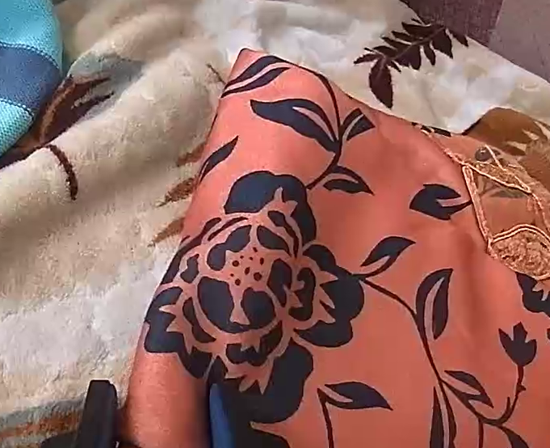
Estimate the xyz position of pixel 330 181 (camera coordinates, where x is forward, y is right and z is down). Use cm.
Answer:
(18.3, 2.1, -1.6)

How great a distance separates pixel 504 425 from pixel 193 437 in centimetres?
11.5

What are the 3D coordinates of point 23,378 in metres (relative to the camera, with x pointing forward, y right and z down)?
(0.138, -0.079, 0.049)

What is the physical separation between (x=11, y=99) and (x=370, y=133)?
0.165 m

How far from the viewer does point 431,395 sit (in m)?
0.150

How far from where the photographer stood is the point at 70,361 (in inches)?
5.70

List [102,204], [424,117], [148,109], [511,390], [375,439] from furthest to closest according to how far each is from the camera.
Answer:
[424,117]
[148,109]
[102,204]
[511,390]
[375,439]

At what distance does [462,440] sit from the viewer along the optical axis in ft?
0.472

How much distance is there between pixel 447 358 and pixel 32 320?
0.473 feet

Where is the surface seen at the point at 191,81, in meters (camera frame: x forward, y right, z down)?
(0.237, -0.039, -0.071)

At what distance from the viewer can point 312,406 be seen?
135 millimetres

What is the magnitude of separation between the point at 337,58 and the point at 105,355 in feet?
0.742

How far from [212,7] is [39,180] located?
0.162 metres

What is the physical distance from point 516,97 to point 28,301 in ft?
1.134

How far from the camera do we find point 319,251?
0.166m

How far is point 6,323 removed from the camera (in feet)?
0.484

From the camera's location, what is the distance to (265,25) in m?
0.284

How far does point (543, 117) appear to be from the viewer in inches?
13.07

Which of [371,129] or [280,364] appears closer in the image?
[280,364]

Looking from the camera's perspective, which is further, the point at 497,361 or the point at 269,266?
the point at 497,361

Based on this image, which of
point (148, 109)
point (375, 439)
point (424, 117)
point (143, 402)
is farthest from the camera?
point (424, 117)

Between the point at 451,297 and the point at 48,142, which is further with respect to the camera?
the point at 48,142

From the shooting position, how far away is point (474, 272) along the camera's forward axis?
7.64 inches
